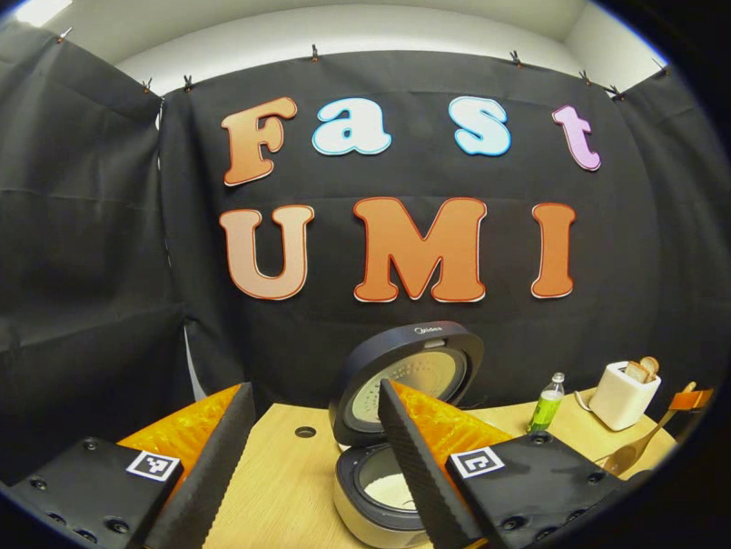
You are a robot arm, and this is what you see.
> Tell me the distance from the viewpoint to point (313, 344).
A) 86cm B) 137cm C) 344cm D) 217cm
A
> Tell me how far into the scene point (203, 106) sits, measured from the camera.
A) 157cm B) 82cm
B
> Quick one: point (133, 454) or point (513, 243), which is farther out from the camera?
A) point (513, 243) B) point (133, 454)
A
> Give me the range from the camera to point (432, 328).
A) 35cm B) 58cm
A
> Point (313, 275) — depth?
A) 83cm B) 128cm C) 34cm D) 53cm
A
> What's the range from the camera to point (173, 443)?
A) 12cm B) 4cm C) 7cm D) 3cm
C
> I need the actual distance from point (133, 454) to point (173, 443), not the on-screen one.
A) 7cm B) 4cm C) 2cm
C
